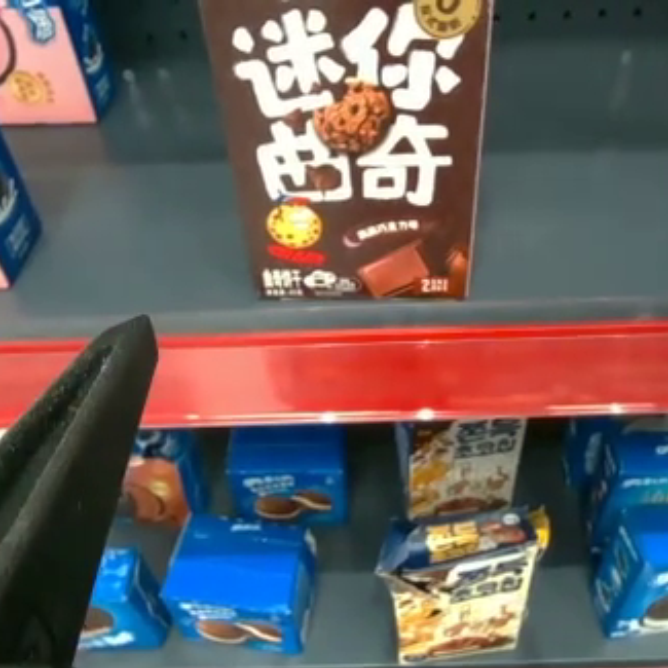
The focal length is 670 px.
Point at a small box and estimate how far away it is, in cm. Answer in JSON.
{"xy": [237, 588], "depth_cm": 50.5}
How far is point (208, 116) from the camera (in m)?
0.357
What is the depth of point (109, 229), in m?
0.288
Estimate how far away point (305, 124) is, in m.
0.200
